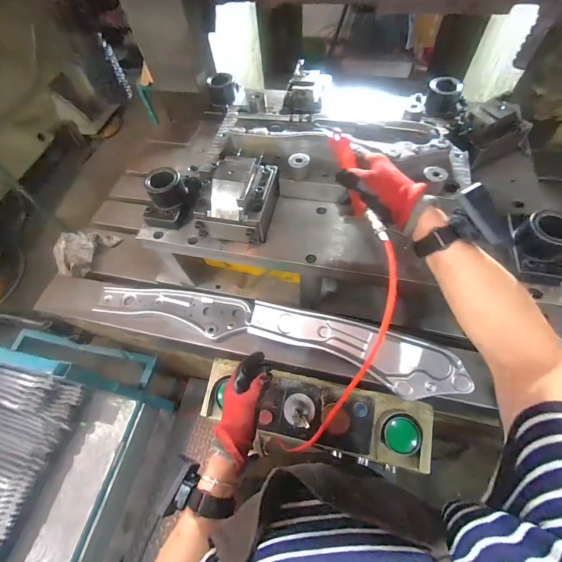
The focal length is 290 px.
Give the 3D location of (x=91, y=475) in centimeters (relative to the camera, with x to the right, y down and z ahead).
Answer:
(-62.4, 64.2, 96.5)

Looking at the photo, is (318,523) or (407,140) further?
(407,140)

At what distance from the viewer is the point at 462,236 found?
34.4cm

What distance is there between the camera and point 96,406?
3.520 ft

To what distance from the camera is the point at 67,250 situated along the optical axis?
825mm

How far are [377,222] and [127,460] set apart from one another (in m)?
1.15

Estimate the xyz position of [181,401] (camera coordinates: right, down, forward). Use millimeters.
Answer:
(-472, 571, 1387)

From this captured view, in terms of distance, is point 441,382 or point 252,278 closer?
point 441,382

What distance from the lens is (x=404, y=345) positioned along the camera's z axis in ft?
1.85

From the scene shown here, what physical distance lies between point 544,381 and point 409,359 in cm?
29.7

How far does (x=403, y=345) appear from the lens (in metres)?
0.56

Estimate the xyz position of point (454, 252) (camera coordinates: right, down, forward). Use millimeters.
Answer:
(209, -35, 354)

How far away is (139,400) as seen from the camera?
1.07m

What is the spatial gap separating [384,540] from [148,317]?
0.68m

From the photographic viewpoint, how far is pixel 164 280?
79.5 centimetres

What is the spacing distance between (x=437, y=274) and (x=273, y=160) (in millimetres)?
399

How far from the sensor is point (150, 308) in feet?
2.51

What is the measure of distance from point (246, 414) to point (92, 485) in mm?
885

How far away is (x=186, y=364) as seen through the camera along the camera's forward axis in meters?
1.37

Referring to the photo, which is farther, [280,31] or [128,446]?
[280,31]

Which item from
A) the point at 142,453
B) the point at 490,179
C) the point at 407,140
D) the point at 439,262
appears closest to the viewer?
the point at 439,262

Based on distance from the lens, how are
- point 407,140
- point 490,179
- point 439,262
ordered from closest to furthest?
point 439,262 < point 407,140 < point 490,179

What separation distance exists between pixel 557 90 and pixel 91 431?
177.8 cm
